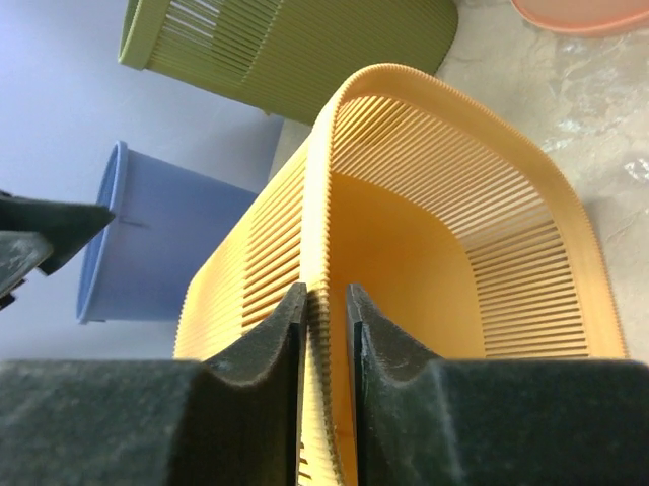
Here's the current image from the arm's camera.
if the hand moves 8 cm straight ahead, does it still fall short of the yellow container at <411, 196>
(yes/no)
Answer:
Yes
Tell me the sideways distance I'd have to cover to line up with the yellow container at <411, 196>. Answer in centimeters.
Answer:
5.4 right
